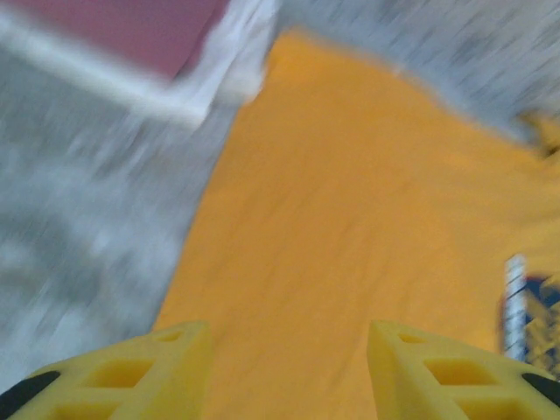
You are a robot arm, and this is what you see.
- the depth at the spot at pixel (353, 162) (m)? Reply in plain English.
- 0.346 meters from the camera.
- How much is the distance from the spot at pixel (395, 55) to the spot at pixel (522, 241) (m)? Reply in plain English.
- approx 0.270 meters
- depth from camera for the spot at pixel (127, 41)
Give it in m. Reply in plain English.
- It's about 0.260 meters away.
- Find the distance between the spot at pixel (386, 122) and the camera. Give it in m. Reply in plain English.
- Roughly 0.379 meters.
- distance camera the spot at pixel (170, 192)
Give it in m. Reply in plain English.
- Roughly 0.274 meters from the viewpoint.
- I'm trying to figure out how much farther back the spot at pixel (395, 55) is than the spot at pixel (88, 268). Any idea (m)? Reply in plain English.
- Just about 0.183 meters.
- Estimate the camera's range to the spot at pixel (522, 241). Give it in m. Reply in plain English.
- About 0.397 meters from the camera.
- If you measured straight from the spot at pixel (88, 268) to the spot at pixel (386, 122) with a ruler, what would you get (m)? Reply in plain English.
- 0.318 meters or so.
